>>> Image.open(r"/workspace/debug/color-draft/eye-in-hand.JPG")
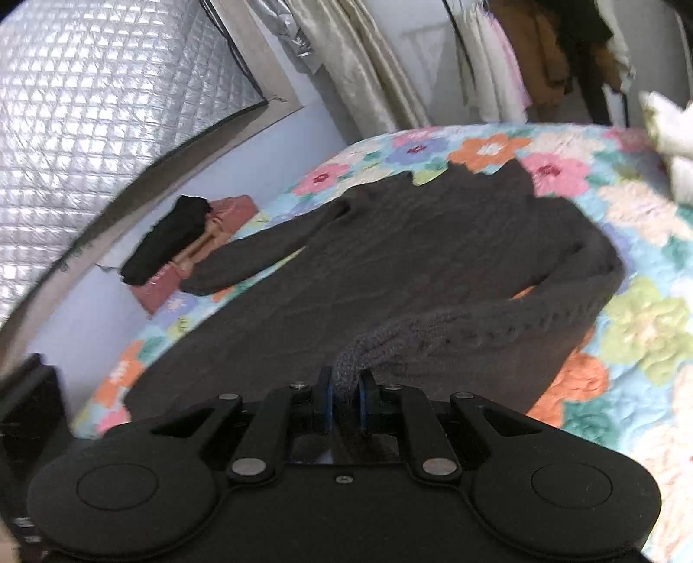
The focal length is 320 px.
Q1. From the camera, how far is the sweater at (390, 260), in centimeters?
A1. About 42.3 cm.

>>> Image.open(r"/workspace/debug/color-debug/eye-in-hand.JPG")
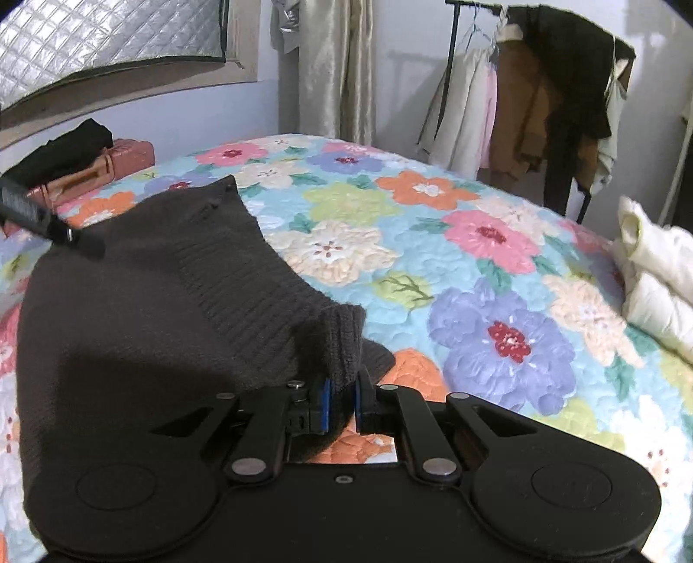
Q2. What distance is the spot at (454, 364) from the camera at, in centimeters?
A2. About 24.1 cm.

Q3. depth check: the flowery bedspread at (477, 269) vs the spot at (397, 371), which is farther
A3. The flowery bedspread at (477, 269).

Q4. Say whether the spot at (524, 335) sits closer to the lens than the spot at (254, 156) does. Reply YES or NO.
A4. YES.

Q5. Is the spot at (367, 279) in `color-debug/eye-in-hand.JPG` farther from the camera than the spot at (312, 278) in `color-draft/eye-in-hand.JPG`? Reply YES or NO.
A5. NO.

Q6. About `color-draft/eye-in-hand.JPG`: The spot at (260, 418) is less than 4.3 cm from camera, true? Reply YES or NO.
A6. NO.

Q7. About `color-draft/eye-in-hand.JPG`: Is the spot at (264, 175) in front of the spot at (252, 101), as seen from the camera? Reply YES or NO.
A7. NO.

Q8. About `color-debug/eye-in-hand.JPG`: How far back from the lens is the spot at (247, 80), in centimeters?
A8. About 100.6 cm.

